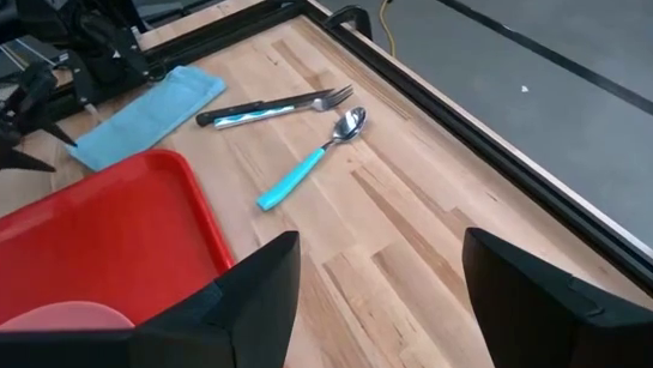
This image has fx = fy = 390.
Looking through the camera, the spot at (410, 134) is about 507 millimeters away.
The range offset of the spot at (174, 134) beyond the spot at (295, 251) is 497 millimeters.
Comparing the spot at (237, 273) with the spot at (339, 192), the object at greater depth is the spot at (339, 192).
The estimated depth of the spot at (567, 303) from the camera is 62 millimeters.
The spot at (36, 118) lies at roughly 509 millimeters from the camera.
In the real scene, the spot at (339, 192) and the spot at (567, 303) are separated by 408 millimeters, point to point.
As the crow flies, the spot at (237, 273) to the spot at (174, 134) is 562 millimeters.
